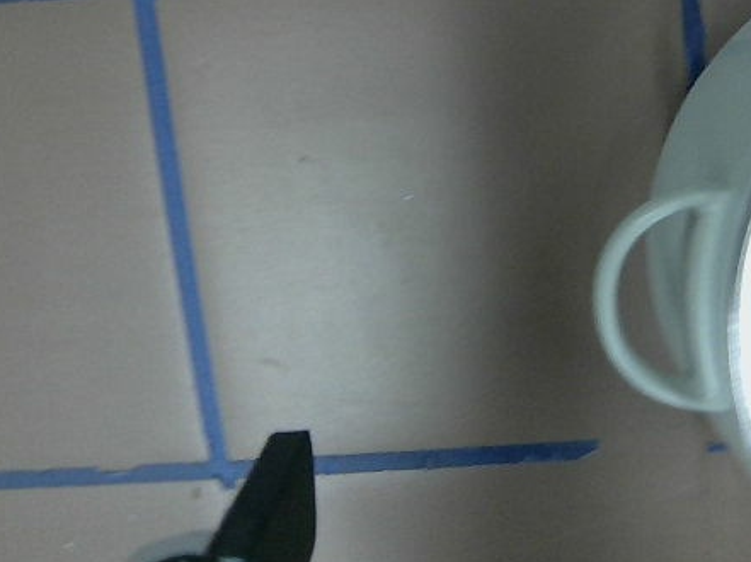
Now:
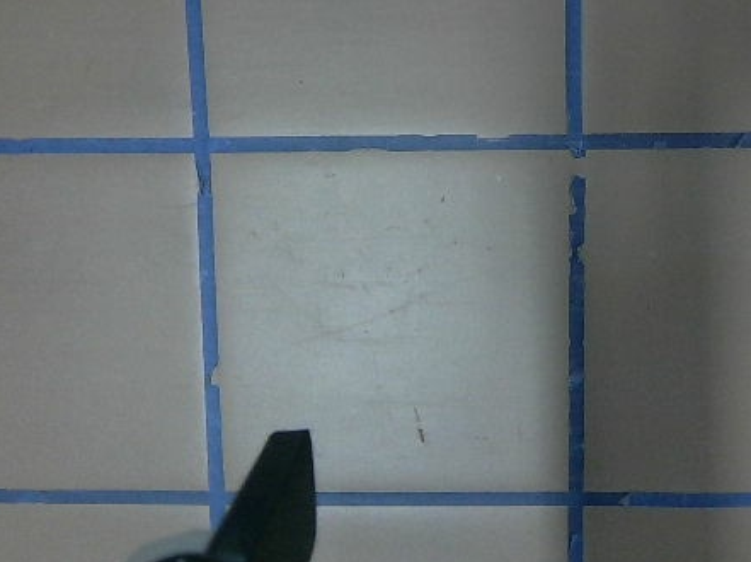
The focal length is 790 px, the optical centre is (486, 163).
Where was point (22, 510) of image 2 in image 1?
out of view
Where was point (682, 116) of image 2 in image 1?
[345, 436]
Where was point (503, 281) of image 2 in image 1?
out of view
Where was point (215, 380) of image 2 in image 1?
out of view
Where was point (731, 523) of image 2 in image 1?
out of view
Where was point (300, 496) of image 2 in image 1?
on the gripper
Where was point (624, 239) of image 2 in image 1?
out of view
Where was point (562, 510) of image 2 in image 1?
out of view
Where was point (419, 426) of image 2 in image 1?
out of view
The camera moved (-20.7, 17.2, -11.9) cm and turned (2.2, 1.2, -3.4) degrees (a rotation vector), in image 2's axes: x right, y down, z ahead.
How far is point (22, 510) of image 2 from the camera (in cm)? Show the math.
In image 1: out of view, so can't triangulate
Estimated depth ≈ 53.0 cm
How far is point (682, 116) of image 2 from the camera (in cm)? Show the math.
In image 1: (345, 436)
Lens distortion: small
Without the rotation = (345, 436) rotated by (-2.2, -1.2, 3.4) degrees = (309, 462)
Disparity in x = 309 - 682 = -373 px
Pixels from centre = 309 - 486 = -177 px
Depth = (focal length · move right - pixels from centre · move ahead) / disparity = (790 · (-20.7) - (-177) · (-11.9)) / (-373) = (-16353 - 2106.3) / (-373) = -18459.3 / (-373) = 49.5 cm
